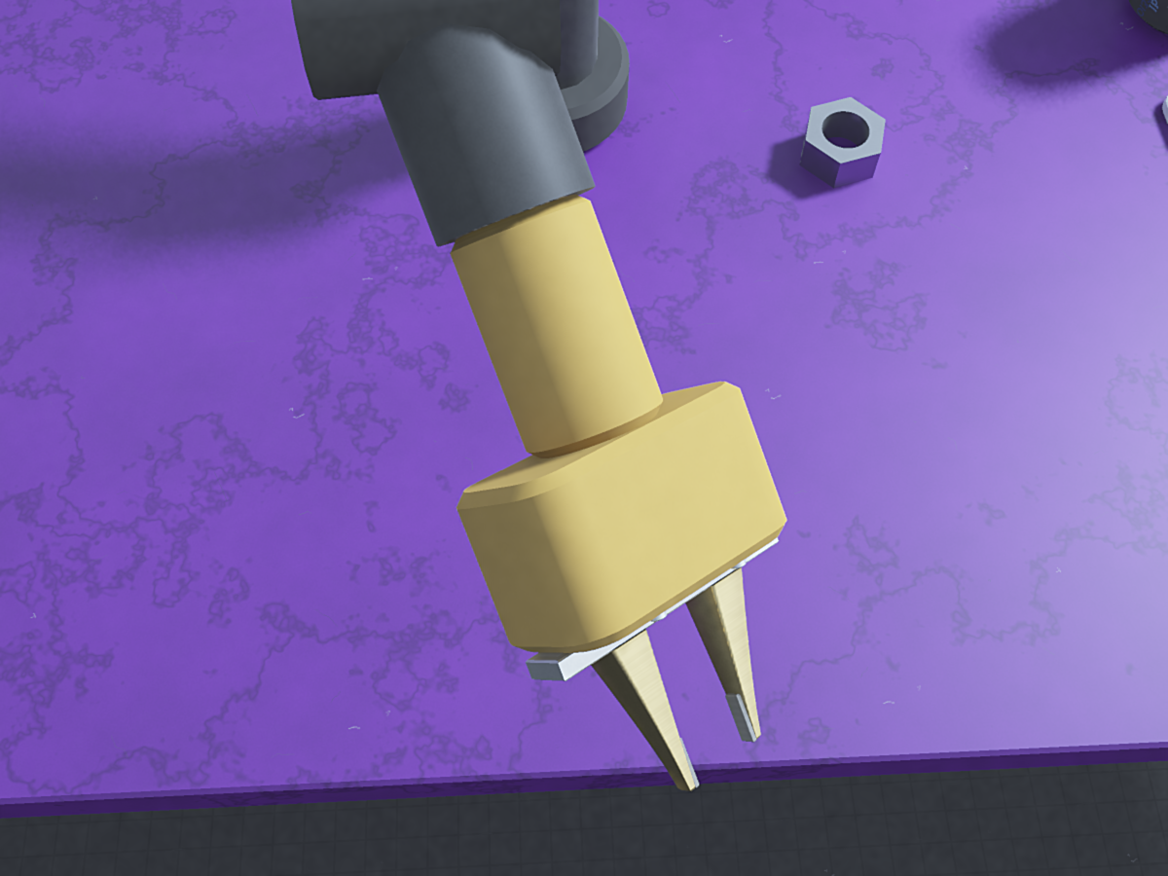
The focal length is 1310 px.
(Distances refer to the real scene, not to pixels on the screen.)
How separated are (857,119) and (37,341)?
42.5cm

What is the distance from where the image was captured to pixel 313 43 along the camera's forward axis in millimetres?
333

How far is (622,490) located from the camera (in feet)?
1.13

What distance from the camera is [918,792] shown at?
1.27 m

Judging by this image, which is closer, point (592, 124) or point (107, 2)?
point (592, 124)

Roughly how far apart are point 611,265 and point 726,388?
50 mm

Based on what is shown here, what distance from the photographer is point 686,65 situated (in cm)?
71.9

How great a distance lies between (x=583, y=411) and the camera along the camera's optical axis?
35.1cm

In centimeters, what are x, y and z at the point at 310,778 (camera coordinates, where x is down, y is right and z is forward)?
(14.0, -11.2, 54.0)

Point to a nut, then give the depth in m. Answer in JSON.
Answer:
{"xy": [847, 127], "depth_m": 0.689}

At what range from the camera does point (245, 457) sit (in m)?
0.61

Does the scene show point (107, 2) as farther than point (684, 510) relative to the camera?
Yes

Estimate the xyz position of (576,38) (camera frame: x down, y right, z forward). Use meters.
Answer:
(-0.194, -0.004, 0.637)

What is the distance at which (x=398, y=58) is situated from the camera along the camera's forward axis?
34.0 centimetres

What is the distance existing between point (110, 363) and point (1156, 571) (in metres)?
0.49

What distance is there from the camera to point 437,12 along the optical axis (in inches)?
13.05

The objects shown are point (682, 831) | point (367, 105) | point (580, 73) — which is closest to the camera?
point (580, 73)

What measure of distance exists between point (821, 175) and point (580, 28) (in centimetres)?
14.7
